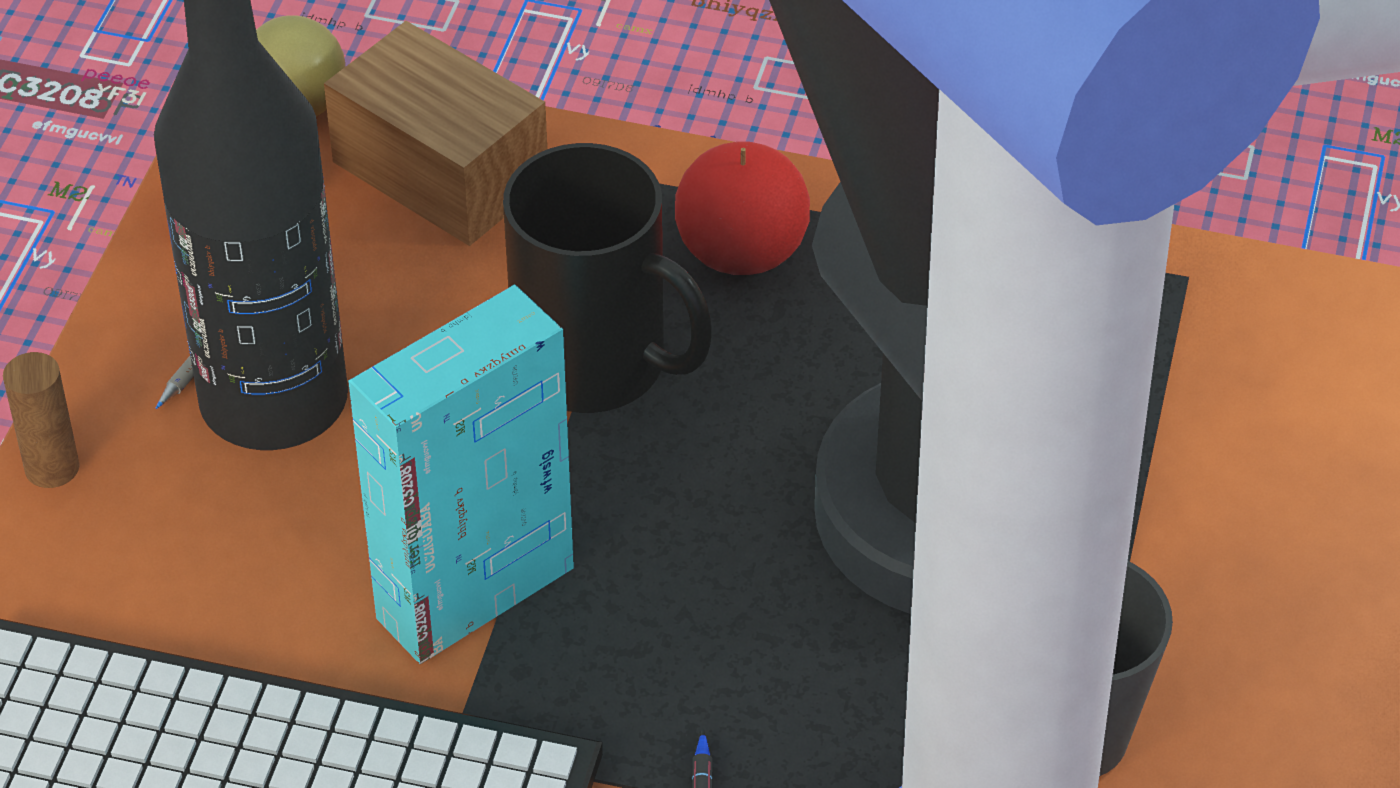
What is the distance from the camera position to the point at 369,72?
1.78m

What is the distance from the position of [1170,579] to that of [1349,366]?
0.570ft

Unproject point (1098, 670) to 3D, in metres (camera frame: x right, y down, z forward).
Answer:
(0.143, 0.099, 1.208)

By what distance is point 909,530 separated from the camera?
160.2cm

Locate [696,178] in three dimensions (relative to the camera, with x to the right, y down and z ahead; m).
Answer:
(-0.002, -0.111, 1.727)

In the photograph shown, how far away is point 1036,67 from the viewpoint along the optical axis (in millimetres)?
940

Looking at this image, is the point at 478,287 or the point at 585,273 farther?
the point at 478,287

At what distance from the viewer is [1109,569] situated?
116.2cm

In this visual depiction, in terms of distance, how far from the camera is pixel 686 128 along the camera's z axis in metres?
2.87

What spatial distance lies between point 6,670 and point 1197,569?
0.57m

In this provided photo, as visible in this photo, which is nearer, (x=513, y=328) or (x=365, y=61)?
(x=513, y=328)

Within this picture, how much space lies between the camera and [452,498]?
1.52 m

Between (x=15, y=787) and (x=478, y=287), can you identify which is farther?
(x=478, y=287)

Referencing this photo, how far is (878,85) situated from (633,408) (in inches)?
15.52

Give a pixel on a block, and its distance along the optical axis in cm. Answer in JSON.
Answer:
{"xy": [433, 129], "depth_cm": 175.3}

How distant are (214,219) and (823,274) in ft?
0.93

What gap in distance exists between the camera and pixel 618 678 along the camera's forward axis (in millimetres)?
1587

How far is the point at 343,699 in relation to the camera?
1.56 m

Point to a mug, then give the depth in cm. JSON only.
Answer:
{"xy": [602, 283], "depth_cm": 162.8}
